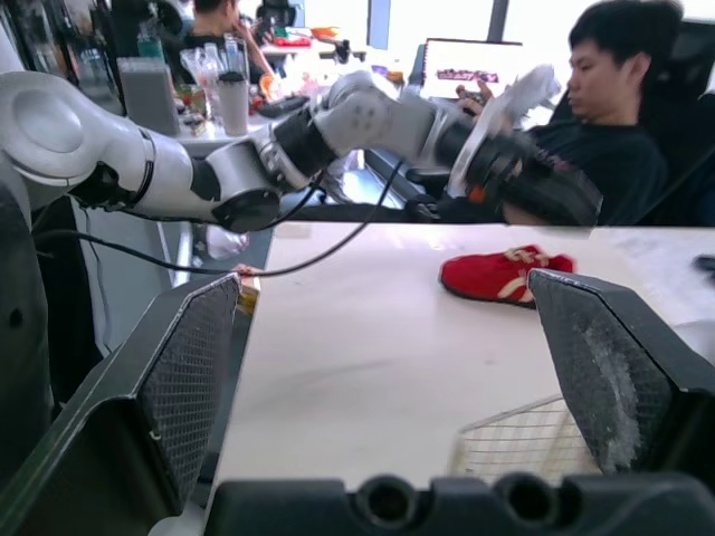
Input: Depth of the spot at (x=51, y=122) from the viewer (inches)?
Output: ~11 inches
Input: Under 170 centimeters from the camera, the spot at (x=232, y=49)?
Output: yes
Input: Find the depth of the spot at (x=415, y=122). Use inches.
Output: ~15 inches
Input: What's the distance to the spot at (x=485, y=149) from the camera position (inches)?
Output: ~14 inches
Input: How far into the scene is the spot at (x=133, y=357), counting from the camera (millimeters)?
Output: ~65 millimeters
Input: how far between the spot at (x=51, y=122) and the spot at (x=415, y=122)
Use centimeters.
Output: ~27 centimeters
